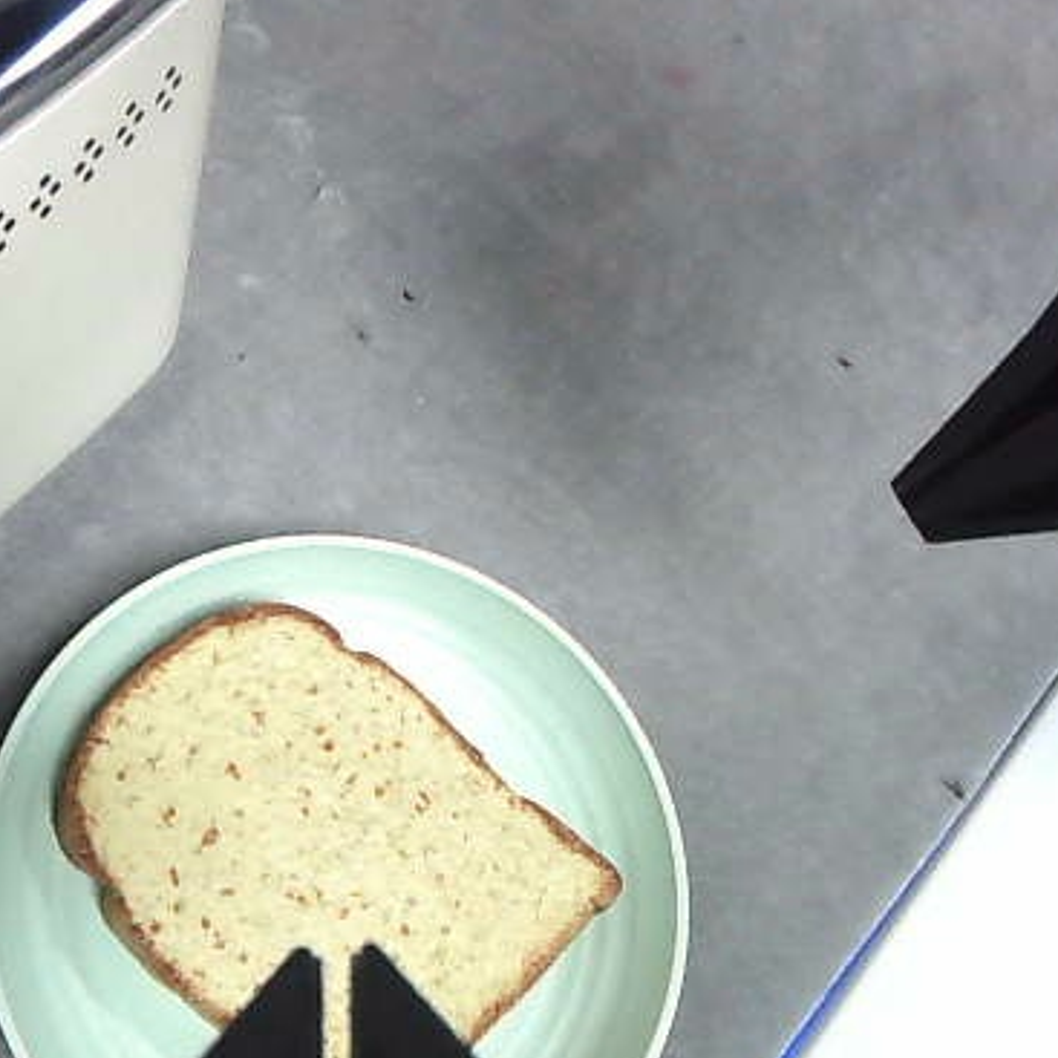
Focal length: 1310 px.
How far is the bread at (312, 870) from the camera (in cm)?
34.7
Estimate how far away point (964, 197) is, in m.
0.536
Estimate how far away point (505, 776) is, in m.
0.404
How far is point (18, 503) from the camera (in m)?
0.408
